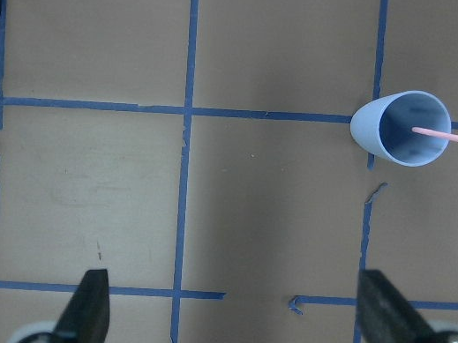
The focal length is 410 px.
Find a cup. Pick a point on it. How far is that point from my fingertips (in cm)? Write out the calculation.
Where the fingertips would meet: at (229, 279), depth ≈ 16.0 cm
Cup: at (393, 130), depth ≈ 52.2 cm
Ahead = object depth − fingertip depth = 52.2 − 16.0 = 36.2 cm
Right of the fingertips ≈ 23.5 cm
Down from the fingertips ≈ -5.8 cm
Straight-line distance = √(ahead² + right² + down²) = √(36.2² + 23.5² + (-5.8)²) = 43.5 cm
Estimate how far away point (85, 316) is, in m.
0.117
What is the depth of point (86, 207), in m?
0.529
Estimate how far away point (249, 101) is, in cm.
52.5
